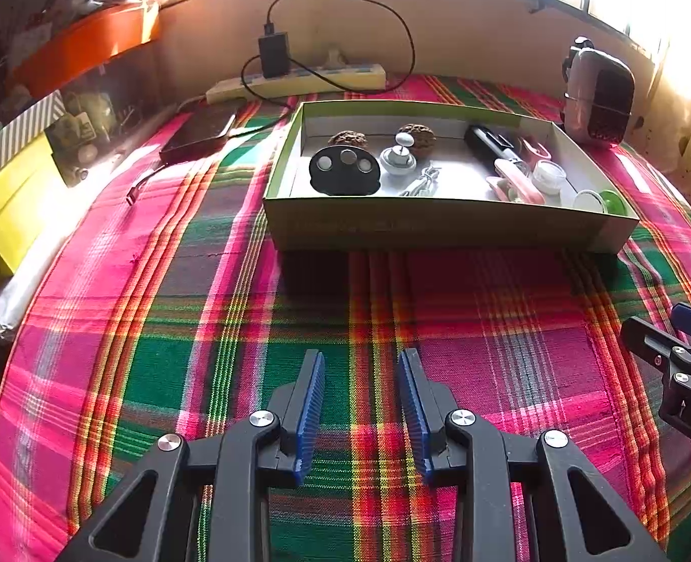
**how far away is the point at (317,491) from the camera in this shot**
95 millimetres

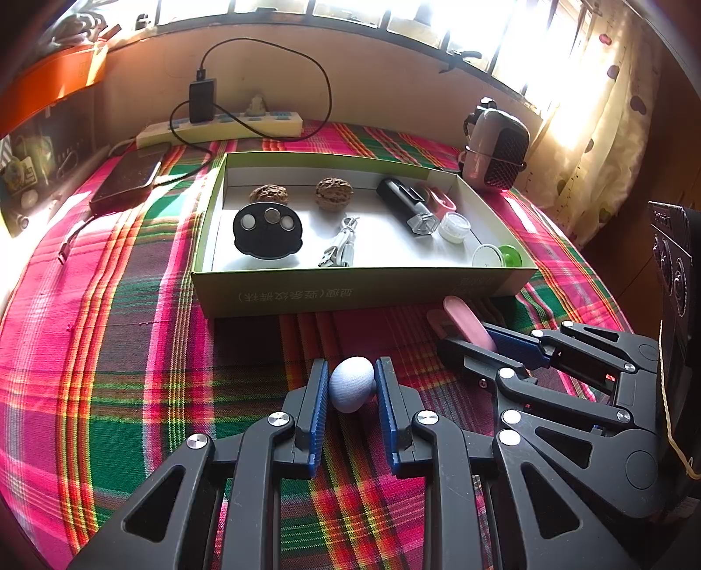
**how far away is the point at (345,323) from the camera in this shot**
151 millimetres

